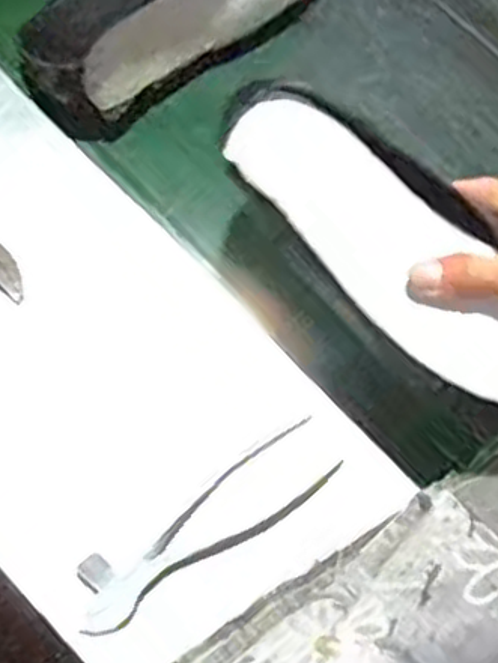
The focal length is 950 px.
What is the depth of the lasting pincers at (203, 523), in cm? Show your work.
Edges: (80, 621), (335, 448)
True span ≈ 18.8 cm
Apparent span = sqrt((335 - 80)^2 + (621 - 448)^2) = 308 px
Distance from the camera = focal length * true span / apparent span = 950 * 18.8 / 308 = 58.0 cm
